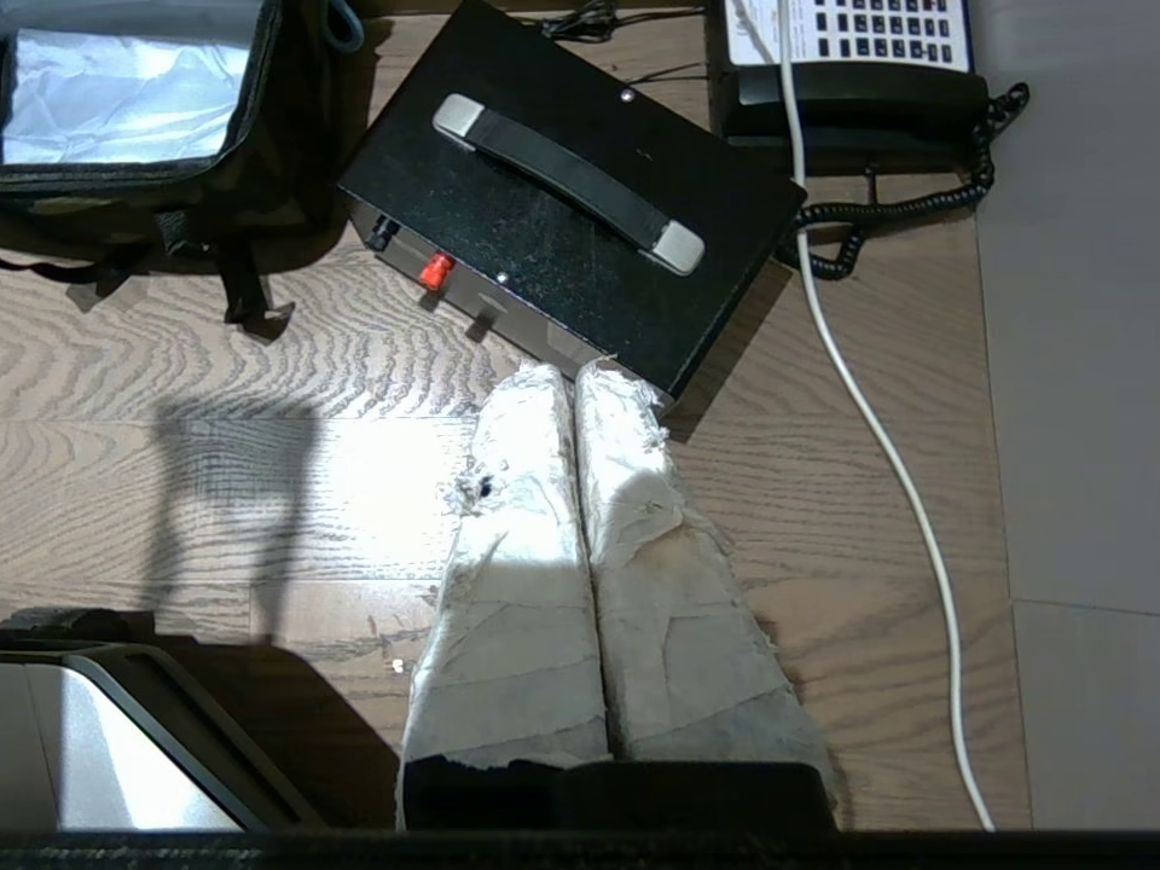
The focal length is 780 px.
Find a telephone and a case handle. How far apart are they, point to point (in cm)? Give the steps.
Telephone: pixel (892, 92), depth ≈ 58.8 cm
Case handle: pixel (489, 134), depth ≈ 50.7 cm
Offset in the image plane ≈ 31.2 cm
Depth offset = 58.8 − 50.7 = 8.1 cm
Distance = √(offset in the image plane² + depth offset²) = √(31.2² + 8.1²) = 32.2 cm
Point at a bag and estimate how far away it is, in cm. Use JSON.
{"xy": [167, 215], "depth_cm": 53.9}
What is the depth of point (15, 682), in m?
0.37
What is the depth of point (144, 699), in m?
0.38
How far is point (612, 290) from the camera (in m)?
0.50
